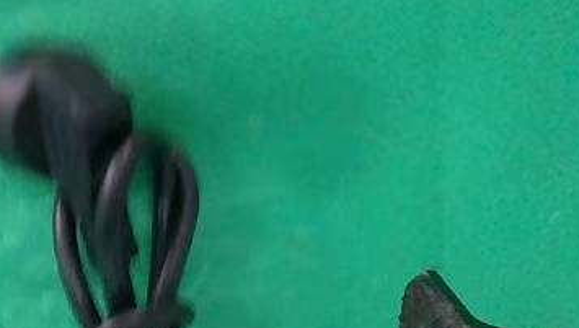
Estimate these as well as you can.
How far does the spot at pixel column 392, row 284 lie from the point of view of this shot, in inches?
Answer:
9.2 in
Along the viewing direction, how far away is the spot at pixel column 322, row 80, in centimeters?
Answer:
21.9 cm
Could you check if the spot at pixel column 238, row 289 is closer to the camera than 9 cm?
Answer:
nope
